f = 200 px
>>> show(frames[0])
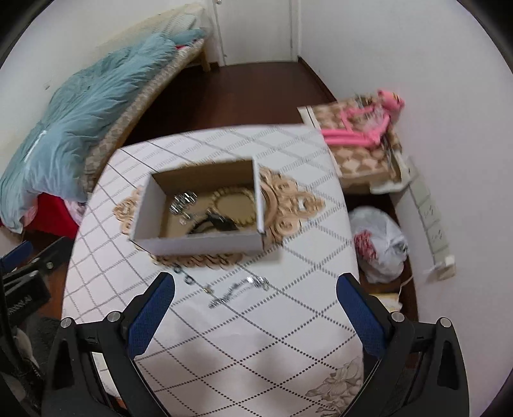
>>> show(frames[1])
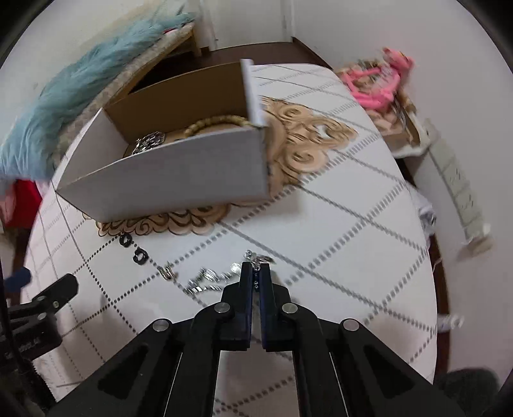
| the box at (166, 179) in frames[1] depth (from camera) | 12.0 cm. |
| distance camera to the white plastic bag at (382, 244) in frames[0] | 52.4 cm. |
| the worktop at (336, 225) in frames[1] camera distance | 13.9 cm. |
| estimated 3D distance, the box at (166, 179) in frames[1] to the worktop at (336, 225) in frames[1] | 12.4 cm. |
